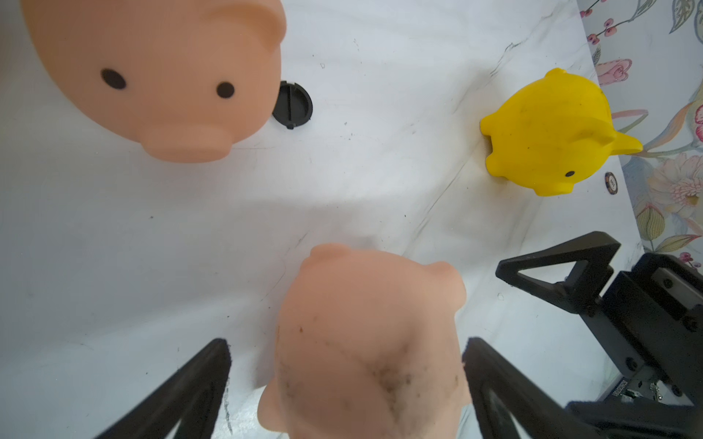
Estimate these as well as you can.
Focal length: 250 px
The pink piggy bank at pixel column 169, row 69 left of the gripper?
Yes

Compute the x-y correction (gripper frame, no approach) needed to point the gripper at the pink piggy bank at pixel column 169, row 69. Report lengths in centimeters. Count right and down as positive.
[-6.7, -9.2]

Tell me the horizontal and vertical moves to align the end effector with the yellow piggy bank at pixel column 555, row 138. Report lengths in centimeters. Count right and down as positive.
[19.5, -4.3]

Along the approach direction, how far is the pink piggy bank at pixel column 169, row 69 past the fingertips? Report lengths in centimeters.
4.3

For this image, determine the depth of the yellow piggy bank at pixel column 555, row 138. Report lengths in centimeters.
23.1

